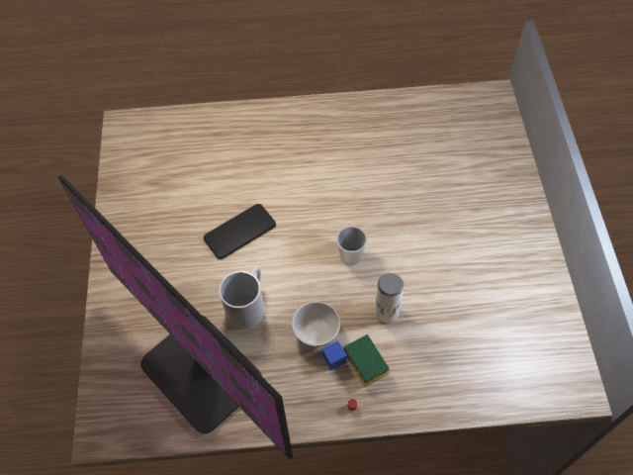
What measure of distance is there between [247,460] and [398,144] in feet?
3.604

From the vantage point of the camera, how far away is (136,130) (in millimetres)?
1806

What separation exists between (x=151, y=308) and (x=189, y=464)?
0.996 meters

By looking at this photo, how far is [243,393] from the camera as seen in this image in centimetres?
119.5

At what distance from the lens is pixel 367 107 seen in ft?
6.008

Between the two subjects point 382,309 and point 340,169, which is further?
point 340,169

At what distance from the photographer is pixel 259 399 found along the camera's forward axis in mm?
1112

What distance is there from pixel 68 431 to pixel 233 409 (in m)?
1.080

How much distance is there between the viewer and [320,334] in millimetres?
1503

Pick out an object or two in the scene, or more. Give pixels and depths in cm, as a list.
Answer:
- cup (351,242): 159.6 cm
- sponge (366,360): 144.3 cm
- can (388,297): 141.1 cm
- cube (334,355): 144.3 cm

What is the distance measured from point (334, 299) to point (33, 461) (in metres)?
1.265

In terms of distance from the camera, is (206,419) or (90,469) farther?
(90,469)

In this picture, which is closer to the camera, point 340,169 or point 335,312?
point 335,312

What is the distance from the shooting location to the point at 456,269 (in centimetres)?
158.2

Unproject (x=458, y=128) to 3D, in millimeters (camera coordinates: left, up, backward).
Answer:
(-357, 275, -1790)

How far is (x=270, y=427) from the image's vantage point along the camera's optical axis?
1.211 m

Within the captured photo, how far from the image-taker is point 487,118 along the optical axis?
1.805 meters

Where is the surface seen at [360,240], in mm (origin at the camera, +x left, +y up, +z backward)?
(-97, -8, -1574)
